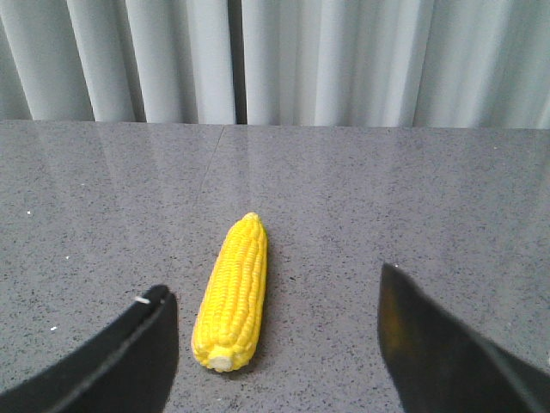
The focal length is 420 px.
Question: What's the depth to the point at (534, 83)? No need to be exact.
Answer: Roughly 0.66 m

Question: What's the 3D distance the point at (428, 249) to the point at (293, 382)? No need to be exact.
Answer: Roughly 0.21 m

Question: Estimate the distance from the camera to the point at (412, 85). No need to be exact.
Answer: Roughly 0.67 m

